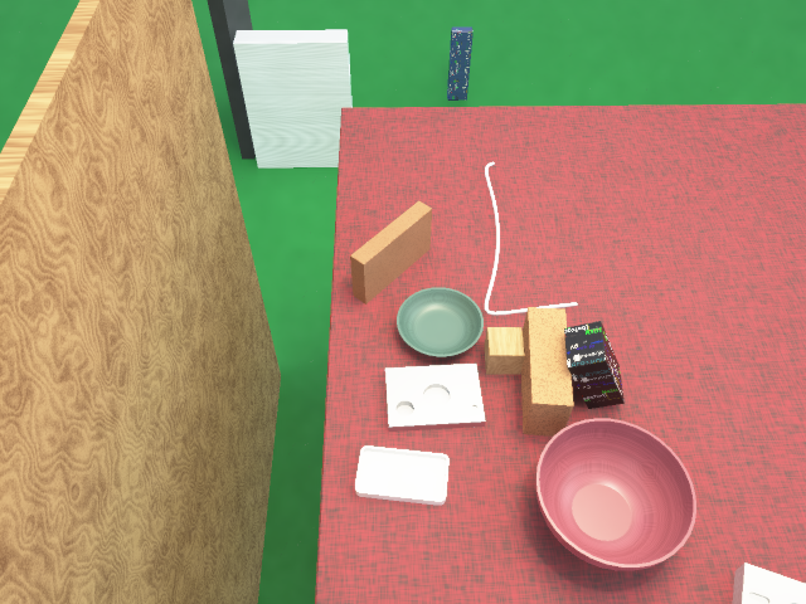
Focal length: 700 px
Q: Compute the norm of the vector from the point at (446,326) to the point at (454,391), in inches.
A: 4.0
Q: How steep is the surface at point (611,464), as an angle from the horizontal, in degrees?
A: 43
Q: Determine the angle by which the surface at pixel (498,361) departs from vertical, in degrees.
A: 1
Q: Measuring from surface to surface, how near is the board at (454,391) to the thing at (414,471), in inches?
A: 1.0
